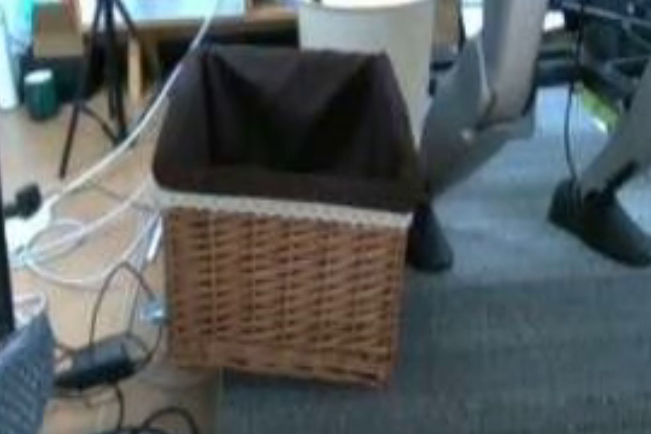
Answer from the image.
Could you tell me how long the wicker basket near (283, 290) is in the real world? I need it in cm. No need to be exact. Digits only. 29
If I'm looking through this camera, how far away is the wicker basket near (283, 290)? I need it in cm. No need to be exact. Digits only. 96
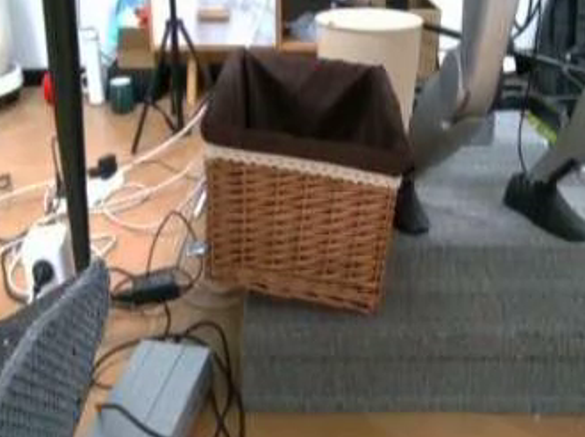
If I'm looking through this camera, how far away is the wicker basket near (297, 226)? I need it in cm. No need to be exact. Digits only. 90
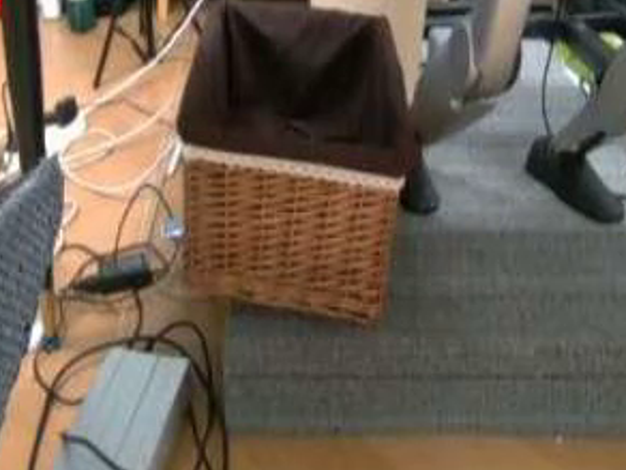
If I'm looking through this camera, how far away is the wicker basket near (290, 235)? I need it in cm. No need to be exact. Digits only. 96
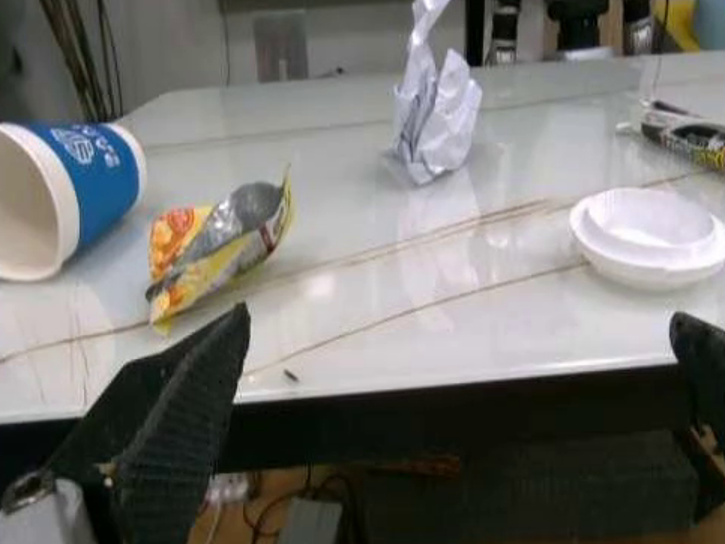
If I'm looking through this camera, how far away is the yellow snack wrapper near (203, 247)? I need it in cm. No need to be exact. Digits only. 27
